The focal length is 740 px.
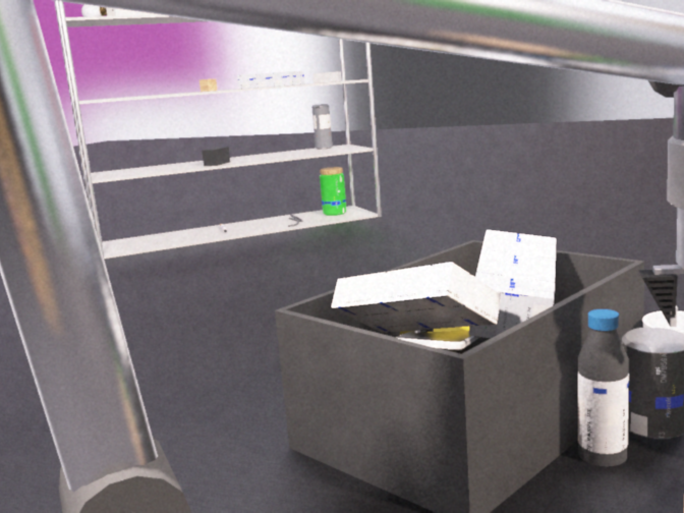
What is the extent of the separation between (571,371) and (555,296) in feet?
0.706

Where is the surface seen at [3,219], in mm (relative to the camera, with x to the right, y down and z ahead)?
(-184, -20, 411)

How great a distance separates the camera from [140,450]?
1.536 feet

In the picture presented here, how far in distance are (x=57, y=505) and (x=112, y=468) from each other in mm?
399

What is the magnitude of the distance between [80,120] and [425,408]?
1452mm

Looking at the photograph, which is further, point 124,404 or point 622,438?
point 622,438

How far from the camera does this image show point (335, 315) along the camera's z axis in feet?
2.916

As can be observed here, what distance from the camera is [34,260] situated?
16.43 inches

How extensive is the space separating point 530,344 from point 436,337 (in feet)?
0.431

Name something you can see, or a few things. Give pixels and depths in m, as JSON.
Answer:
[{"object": "box", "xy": [516, 278], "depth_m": 0.846}, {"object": "bottle", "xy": [603, 392], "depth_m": 0.751}]

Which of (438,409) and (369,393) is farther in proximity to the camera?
(369,393)

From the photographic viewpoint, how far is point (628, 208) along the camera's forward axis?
2049 millimetres

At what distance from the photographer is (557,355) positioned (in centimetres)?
77.1

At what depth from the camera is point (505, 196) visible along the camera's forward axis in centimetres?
237.1

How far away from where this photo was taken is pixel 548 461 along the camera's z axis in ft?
2.572

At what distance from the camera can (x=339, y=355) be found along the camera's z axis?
0.769 m

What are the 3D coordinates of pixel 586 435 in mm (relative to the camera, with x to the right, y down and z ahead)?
(260, 190, 774)
